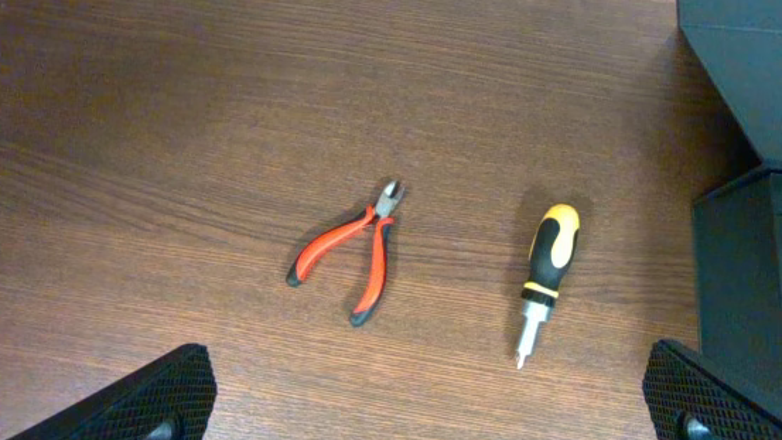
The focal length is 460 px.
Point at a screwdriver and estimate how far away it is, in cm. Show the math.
Location: (552, 251)
Endpoints: (516, 359), (567, 206)
Apparent size = sqrt((567 - 516)^2 + (359 - 206)^2) = 161 px
Real size: about 11.6 cm
Distance from the camera = focal length * real size / apparent size = 460 * 11.6 / 161 = 33.1 cm
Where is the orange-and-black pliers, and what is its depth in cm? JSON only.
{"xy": [376, 215], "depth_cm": 34.7}
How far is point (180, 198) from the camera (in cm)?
35.9
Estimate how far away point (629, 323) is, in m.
0.337
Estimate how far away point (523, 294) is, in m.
0.323
